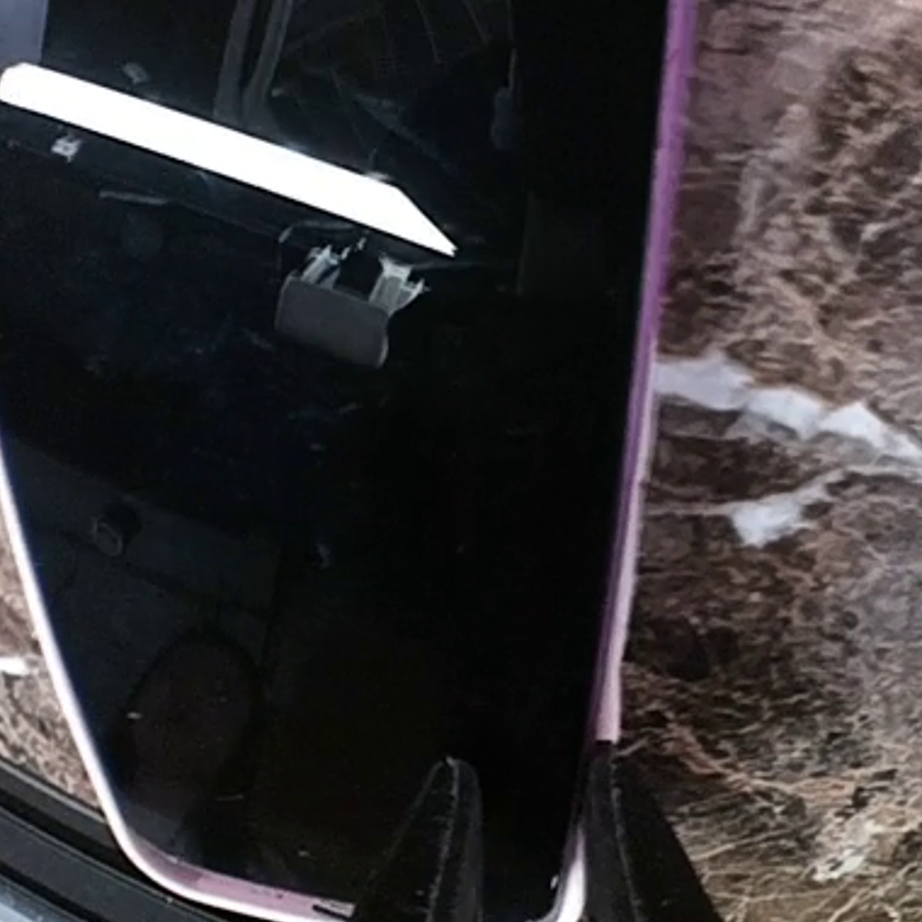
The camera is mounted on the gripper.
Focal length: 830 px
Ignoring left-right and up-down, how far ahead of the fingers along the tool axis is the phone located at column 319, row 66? 1.2 centimetres
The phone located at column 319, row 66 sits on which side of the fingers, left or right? left
